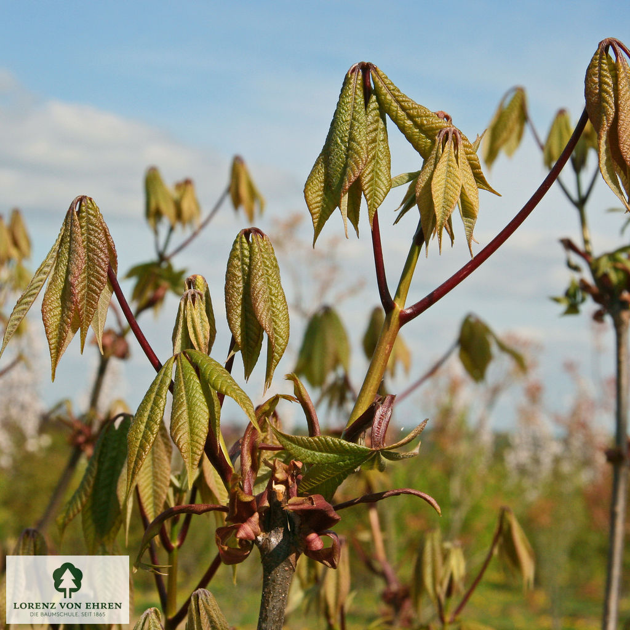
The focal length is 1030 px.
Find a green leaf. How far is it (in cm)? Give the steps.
Position in the image: (339, 154)
Endpoints: (313, 243), (357, 64)
Size in the image = √((357 − 313)² + (243 − 64)²) = 184 px
Actual size ≈ 9.6 cm
Depth = focal length × actual size ÷ size in the image = 1030 × 9.6 ÷ 184 = 53.7 cm
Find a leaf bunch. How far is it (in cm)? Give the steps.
Position in the image: (256, 302)
Endpoints: (248, 229), (266, 389)
Size in the image = √((266 − 248)² + (389 − 229)²) = 161 px
Actual size ≈ 8.4 cm
Depth = focal length × actual size ÷ size in the image = 1030 × 8.4 ÷ 161 = 53.7 cm
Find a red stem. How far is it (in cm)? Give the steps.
Position in the image: (501, 234)
Endpoints: (401, 325), (586, 115)
Size in the image = √((586 − 401)² + (325 − 115)²) = 280 px
Actual size ≈ 14.6 cm
Depth = focal length × actual size ÷ size in the image = 1030 × 14.6 ÷ 280 = 53.7 cm
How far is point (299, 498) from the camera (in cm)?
51.6
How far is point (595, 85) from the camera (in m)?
0.531
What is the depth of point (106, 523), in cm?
63.0
